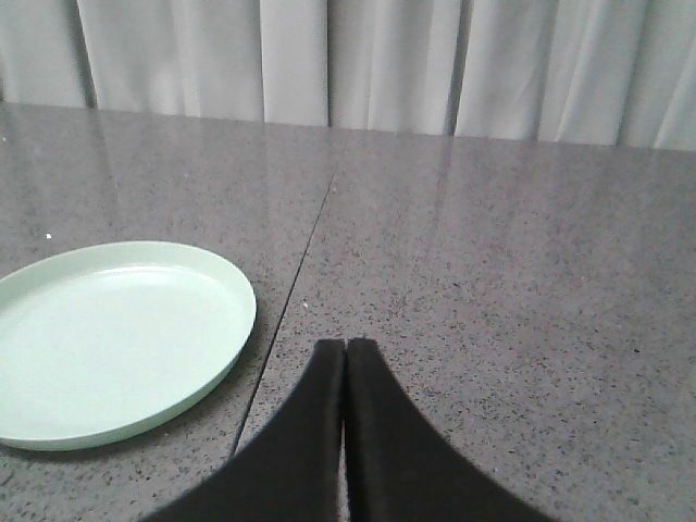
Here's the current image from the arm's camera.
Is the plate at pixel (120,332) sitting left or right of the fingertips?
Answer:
left
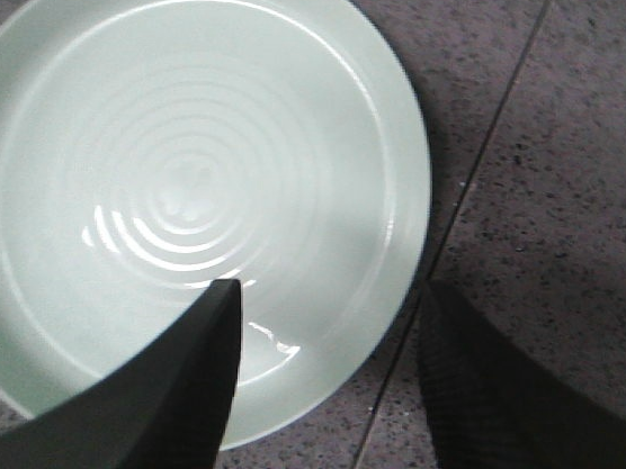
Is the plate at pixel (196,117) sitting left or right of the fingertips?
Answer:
left
